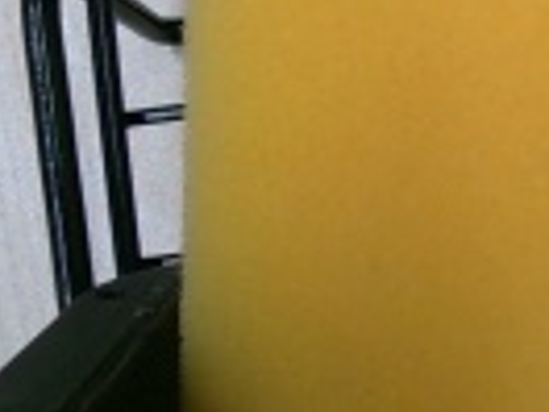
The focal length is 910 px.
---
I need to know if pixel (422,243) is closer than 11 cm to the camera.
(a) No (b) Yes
(b) Yes

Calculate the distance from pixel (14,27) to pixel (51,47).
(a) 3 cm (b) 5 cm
(b) 5 cm

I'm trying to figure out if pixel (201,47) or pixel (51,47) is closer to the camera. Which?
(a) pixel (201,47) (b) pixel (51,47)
(a) pixel (201,47)

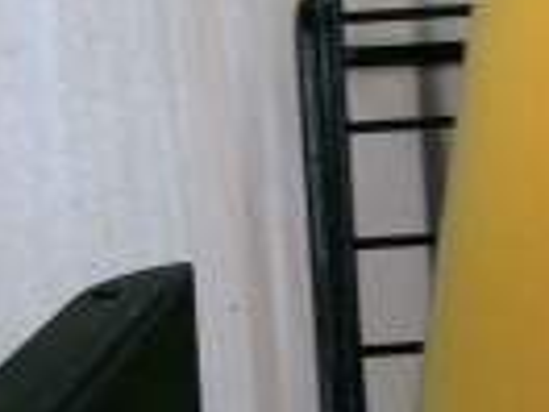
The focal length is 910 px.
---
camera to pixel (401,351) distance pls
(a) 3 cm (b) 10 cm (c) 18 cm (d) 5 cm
(c) 18 cm

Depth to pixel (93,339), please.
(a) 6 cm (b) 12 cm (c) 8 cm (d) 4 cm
(c) 8 cm

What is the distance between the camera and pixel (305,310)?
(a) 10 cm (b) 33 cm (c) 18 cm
(c) 18 cm

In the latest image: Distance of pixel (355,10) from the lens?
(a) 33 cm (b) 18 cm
(b) 18 cm

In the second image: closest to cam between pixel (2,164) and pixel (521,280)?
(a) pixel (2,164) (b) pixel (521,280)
(b) pixel (521,280)

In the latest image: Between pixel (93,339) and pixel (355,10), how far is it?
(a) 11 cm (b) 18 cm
(a) 11 cm

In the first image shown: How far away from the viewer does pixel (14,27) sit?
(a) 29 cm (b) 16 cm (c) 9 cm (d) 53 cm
(b) 16 cm

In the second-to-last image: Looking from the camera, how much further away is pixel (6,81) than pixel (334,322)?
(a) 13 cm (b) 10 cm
(b) 10 cm

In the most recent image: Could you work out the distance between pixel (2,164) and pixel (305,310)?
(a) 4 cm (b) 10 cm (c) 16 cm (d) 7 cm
(d) 7 cm

